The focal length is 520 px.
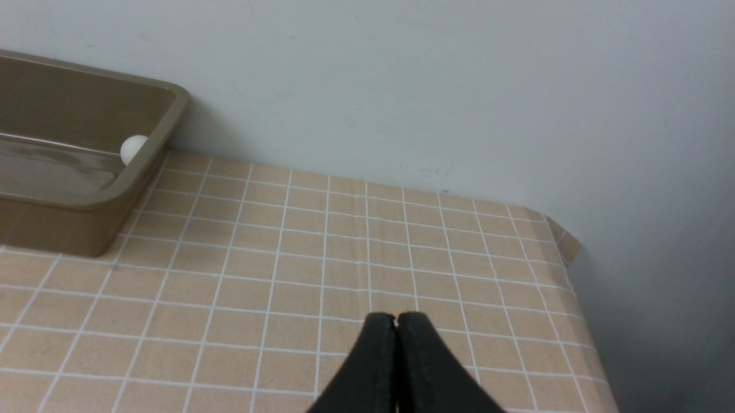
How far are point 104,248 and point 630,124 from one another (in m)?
0.586

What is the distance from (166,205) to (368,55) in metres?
0.270

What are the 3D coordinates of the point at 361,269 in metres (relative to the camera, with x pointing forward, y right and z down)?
(0.537, -0.018, 0.056)

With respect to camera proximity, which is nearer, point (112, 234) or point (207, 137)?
point (112, 234)

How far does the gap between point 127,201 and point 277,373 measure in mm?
219

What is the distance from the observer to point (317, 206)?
1.989 feet

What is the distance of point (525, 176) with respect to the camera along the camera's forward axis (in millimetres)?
670

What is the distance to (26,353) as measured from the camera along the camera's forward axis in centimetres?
39.3

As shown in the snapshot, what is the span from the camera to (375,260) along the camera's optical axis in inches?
21.76

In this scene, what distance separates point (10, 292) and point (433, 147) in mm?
452

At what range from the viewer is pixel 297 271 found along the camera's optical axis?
51.7 centimetres

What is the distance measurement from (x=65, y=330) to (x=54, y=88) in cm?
29.0

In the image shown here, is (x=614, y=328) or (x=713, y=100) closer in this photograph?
(x=713, y=100)

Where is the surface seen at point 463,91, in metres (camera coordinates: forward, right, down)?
(0.596, 0.097, -0.142)

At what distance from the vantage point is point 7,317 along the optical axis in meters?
0.412

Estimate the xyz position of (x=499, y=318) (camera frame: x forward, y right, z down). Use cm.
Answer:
(52.5, 12.1, 10.3)

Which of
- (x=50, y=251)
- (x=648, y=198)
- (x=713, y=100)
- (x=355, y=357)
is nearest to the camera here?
(x=355, y=357)

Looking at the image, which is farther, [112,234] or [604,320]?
[604,320]

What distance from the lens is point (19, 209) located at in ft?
1.374

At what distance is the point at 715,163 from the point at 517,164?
251 mm

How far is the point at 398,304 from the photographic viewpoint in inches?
20.11

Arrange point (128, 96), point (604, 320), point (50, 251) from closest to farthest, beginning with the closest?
point (50, 251) < point (128, 96) < point (604, 320)

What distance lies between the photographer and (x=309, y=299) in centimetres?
49.1
